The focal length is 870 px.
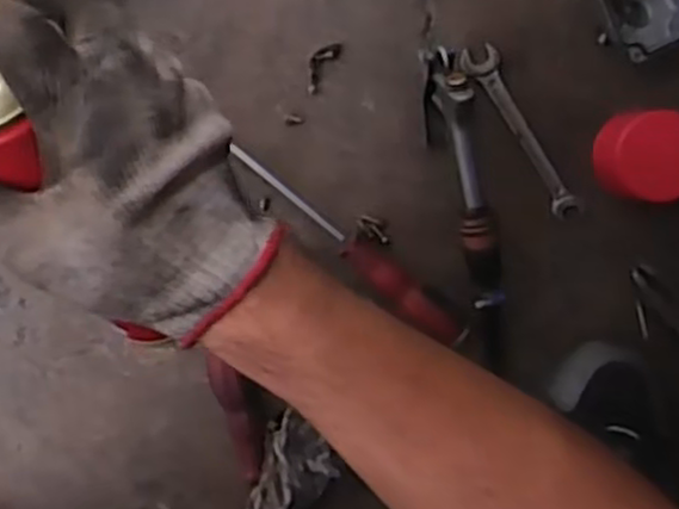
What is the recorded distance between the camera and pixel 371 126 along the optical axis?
0.658m

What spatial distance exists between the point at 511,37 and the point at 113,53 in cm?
40.0

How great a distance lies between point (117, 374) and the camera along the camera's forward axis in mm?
664

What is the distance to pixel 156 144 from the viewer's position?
0.321 metres

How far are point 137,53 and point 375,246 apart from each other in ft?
1.186

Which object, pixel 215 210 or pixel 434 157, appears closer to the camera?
pixel 215 210

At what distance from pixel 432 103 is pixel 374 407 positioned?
0.319 meters

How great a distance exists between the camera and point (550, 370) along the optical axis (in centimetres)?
68.3

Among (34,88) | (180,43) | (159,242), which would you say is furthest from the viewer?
(180,43)

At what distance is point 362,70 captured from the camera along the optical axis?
25.65 inches

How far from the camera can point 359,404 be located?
346 mm

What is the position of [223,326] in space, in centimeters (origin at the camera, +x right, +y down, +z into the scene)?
(-4.5, 2.8, 34.0)

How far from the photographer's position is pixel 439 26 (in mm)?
652

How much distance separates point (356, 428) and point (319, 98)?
1.159 ft

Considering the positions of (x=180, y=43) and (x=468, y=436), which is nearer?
(x=468, y=436)

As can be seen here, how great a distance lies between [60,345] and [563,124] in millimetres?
418

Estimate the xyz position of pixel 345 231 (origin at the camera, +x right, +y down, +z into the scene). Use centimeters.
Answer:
(0.4, -1.7, 65.8)

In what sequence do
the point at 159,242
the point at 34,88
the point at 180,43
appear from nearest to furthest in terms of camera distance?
the point at 34,88, the point at 159,242, the point at 180,43

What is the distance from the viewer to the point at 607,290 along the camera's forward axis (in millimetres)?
681

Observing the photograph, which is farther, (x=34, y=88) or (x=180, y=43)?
(x=180, y=43)

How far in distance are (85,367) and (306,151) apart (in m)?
0.235

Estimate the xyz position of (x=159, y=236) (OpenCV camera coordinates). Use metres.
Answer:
(-0.068, -0.007, 0.326)

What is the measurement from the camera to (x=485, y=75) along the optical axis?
0.656m
